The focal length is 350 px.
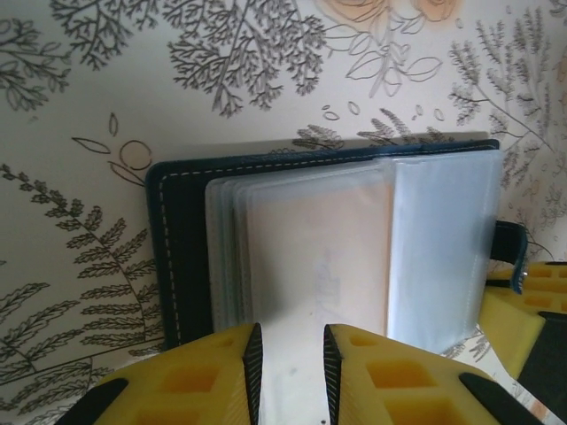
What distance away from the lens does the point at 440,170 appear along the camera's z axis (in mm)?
138

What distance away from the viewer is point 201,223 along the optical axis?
0.095m

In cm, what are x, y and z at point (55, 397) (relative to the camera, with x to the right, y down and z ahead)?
(-5.7, 4.6, 8.5)

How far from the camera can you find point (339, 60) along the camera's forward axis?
111 millimetres

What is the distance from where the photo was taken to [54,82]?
0.073 metres

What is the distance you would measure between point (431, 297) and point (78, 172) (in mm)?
142

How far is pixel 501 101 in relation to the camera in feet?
0.545

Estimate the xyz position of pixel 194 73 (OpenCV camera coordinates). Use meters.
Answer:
(-0.024, -0.036, 0.088)

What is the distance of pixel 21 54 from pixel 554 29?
232 millimetres

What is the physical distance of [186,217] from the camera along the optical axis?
0.304 feet

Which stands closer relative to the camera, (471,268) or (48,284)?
(48,284)

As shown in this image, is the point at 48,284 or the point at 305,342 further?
the point at 305,342

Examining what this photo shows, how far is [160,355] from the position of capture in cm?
7.3

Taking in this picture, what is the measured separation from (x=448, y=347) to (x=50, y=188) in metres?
0.179

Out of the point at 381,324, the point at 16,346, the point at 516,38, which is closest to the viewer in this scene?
the point at 16,346

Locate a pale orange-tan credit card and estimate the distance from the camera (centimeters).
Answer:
(314, 239), 11.0 centimeters

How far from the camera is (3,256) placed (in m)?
0.074

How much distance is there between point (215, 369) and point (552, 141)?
0.232m
